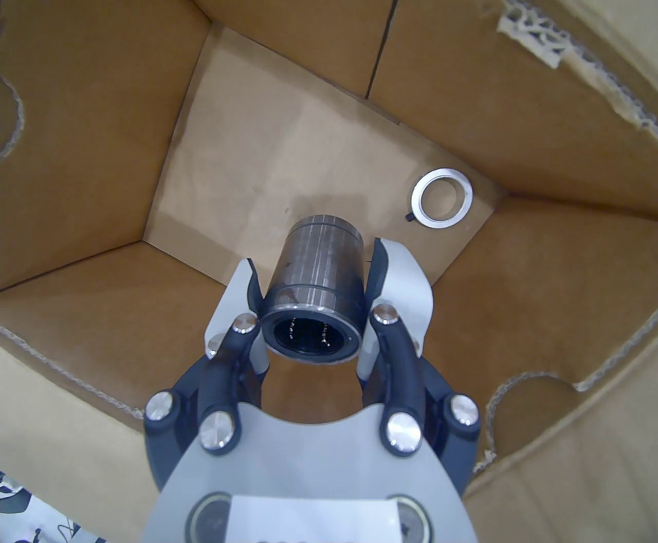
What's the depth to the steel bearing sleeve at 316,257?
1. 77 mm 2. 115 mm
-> 2
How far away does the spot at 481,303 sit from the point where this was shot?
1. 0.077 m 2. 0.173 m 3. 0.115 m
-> 2
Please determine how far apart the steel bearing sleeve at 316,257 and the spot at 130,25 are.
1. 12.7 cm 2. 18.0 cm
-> 2
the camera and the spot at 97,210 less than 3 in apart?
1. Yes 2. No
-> 2
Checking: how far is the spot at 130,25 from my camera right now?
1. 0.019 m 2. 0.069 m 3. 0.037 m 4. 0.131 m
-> 4
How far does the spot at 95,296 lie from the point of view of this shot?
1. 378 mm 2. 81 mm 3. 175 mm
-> 3
